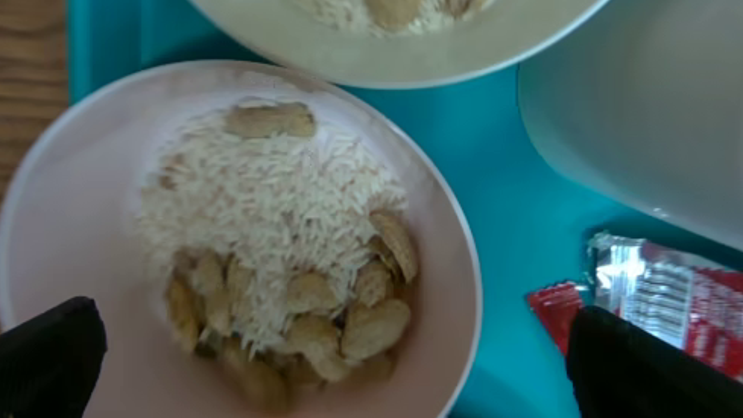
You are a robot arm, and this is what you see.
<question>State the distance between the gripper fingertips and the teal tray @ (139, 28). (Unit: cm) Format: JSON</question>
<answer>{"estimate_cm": 10.8}</answer>
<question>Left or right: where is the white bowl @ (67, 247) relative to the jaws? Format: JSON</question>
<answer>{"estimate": "left"}</answer>
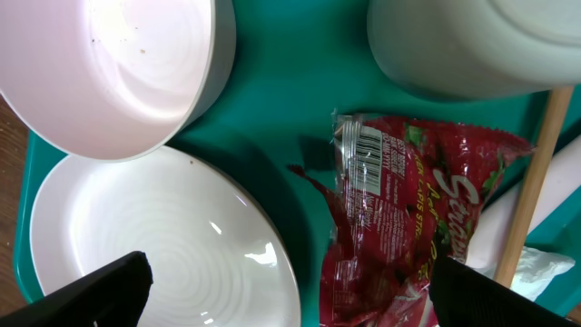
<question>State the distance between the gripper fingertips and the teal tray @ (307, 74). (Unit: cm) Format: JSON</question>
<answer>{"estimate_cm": 9.5}</answer>
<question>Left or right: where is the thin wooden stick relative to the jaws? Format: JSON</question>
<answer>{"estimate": "right"}</answer>
